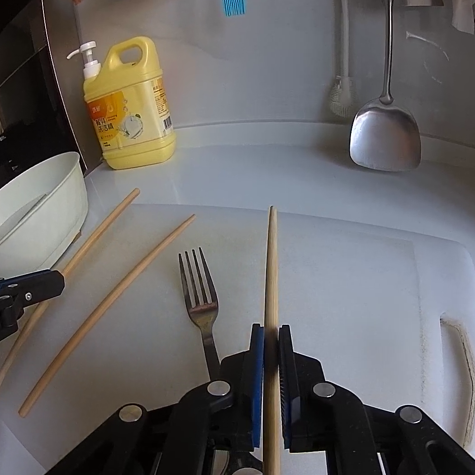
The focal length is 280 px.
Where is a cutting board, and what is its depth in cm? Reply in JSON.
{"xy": [366, 296], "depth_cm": 18.5}
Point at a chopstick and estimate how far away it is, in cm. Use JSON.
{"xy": [127, 200], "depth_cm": 30.8}
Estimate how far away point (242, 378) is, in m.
0.087
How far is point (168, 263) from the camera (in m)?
0.222
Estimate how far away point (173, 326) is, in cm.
17.8
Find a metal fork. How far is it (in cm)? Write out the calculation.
Pixel: (203, 314)
Edges: (189, 318), (218, 311)
Span in pixels = sqrt((218 - 189)^2 + (318 - 311)^2) = 30 px
Physical span ≈ 2.0 cm
Depth = focal length * physical span / span in pixels = 280 * 2.0 / 30 = 18.7 cm
